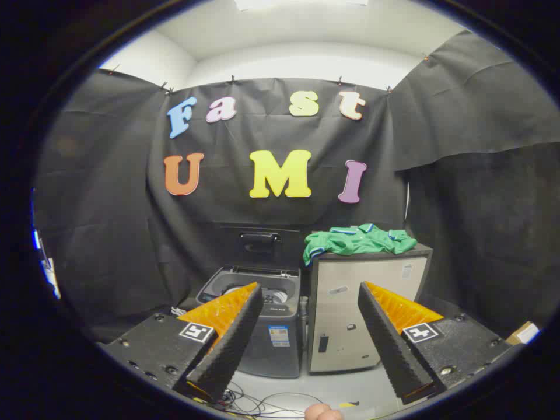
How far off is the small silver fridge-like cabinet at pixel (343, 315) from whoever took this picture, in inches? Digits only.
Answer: 20.2
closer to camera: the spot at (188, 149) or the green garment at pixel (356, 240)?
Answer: green garment at pixel (356, 240)
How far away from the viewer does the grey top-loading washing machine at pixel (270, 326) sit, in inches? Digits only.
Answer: 20.1
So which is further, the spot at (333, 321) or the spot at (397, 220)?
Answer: spot at (397, 220)
